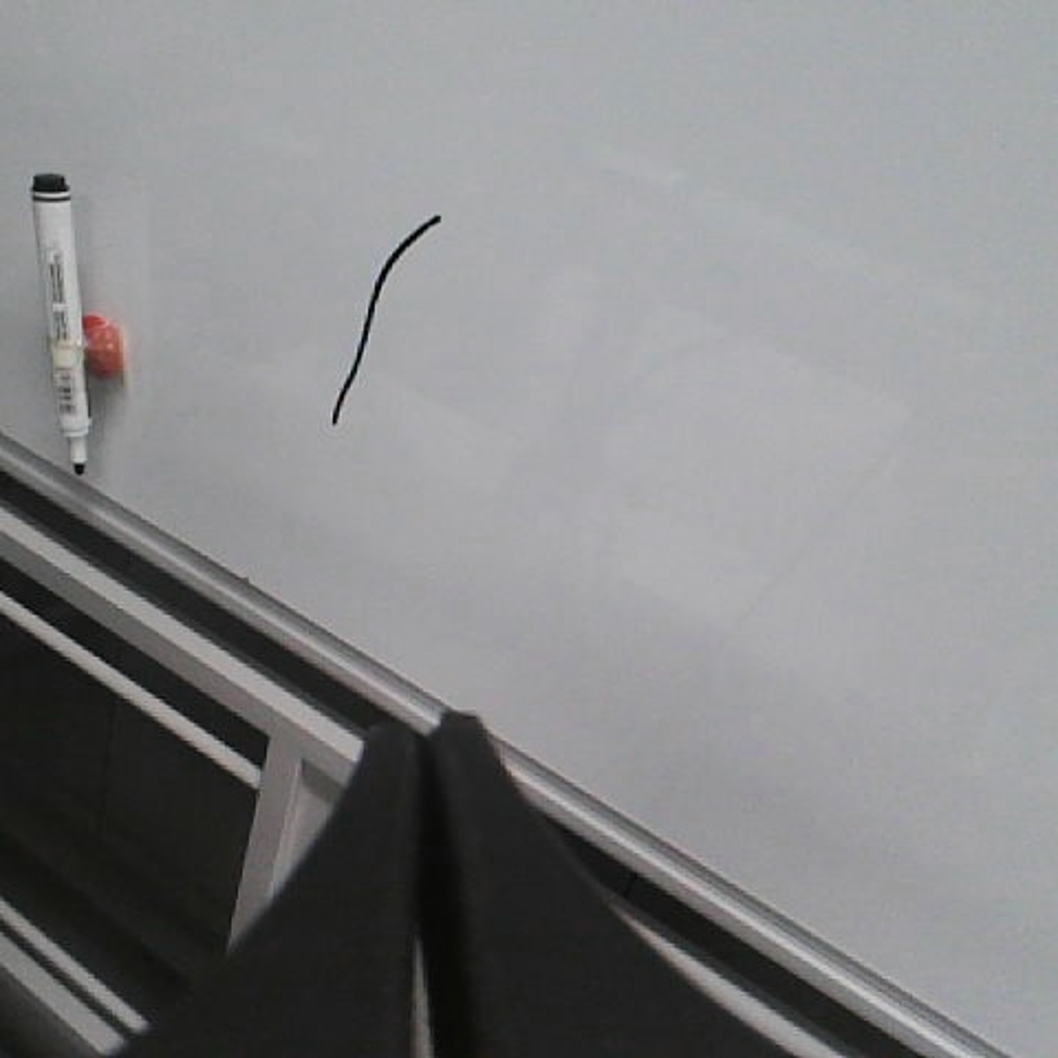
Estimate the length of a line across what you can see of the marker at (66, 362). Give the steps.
Actual span ~ 13.7 cm
Opposite edges: (48, 176), (78, 474)
Span in the image = sqrt((78 - 48)**2 + (474 - 176)**2) = 300 px
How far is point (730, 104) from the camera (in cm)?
30.9
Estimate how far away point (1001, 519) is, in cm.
30.9
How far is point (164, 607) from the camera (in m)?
0.54
